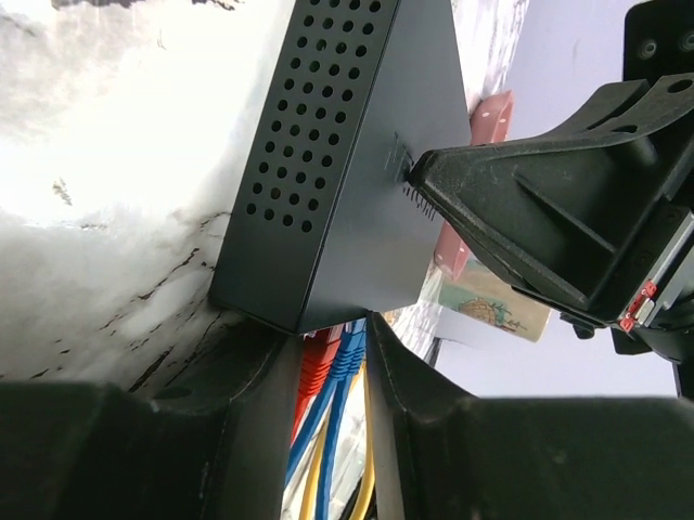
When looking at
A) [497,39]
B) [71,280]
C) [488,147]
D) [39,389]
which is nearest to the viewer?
[39,389]

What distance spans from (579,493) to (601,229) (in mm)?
154

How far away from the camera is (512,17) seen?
0.42m

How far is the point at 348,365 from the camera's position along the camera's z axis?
0.18 metres

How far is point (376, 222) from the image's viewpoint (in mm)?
125

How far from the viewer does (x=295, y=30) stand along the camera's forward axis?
97 millimetres

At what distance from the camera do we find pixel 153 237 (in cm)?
8.0

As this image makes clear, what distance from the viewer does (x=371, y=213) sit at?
0.390 ft

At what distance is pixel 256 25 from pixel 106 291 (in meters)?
0.06

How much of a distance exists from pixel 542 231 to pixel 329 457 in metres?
0.13

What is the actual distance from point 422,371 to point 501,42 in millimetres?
414

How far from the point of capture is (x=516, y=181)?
145 millimetres

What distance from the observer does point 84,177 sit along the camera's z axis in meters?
0.06

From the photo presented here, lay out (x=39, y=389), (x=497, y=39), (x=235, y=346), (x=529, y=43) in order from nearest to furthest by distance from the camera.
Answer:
(x=39, y=389)
(x=235, y=346)
(x=497, y=39)
(x=529, y=43)

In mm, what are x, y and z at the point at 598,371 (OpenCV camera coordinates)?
(386, 165, 654)

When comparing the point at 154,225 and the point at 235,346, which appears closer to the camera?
the point at 154,225

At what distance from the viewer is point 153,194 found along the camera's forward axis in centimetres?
7.7

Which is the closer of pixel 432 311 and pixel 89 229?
pixel 89 229

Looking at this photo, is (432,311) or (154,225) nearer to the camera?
(154,225)

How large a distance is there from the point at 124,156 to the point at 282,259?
1.54 inches

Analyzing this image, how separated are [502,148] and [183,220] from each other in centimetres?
10.5

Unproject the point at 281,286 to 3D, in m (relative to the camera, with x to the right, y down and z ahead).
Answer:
(-0.016, 0.005, 0.097)

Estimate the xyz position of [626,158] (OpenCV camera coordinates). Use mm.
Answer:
(103, -40, 157)
